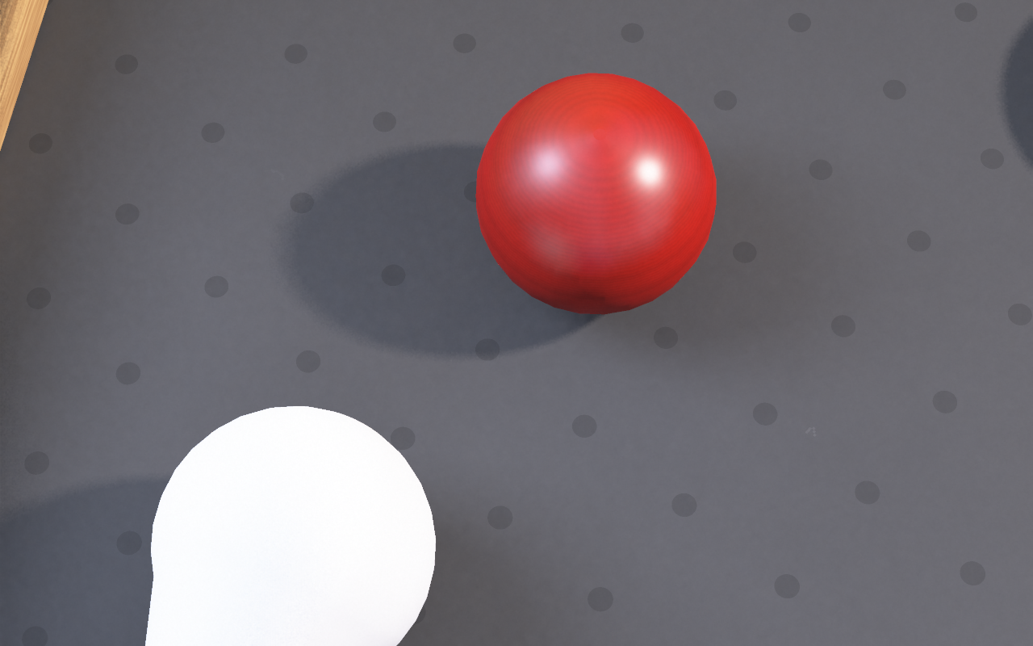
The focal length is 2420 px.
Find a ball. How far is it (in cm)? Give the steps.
Position in the image: (595, 194)
Endpoints: (476, 193), (716, 193)
Size in the image = 716 - 476 = 240 px
Real size ≈ 4.2 cm
Distance from the camera = focal length × real size / size in the image = 2420 × 4.2 / 240 = 42.4 cm
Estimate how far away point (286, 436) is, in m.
0.386
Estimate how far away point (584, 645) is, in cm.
41.7
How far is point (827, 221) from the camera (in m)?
0.452
